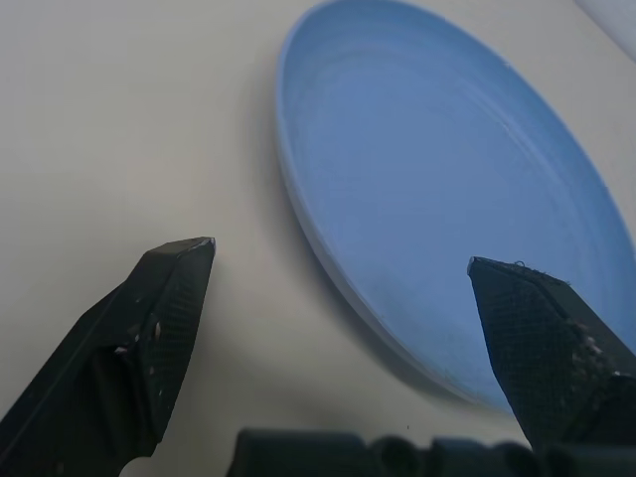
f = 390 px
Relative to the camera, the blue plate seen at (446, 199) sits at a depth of 17 cm.
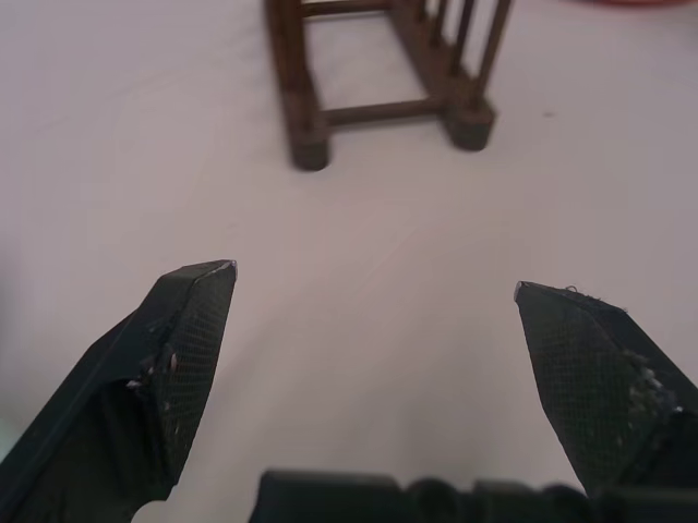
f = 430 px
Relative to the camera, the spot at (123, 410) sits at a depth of 6 cm.
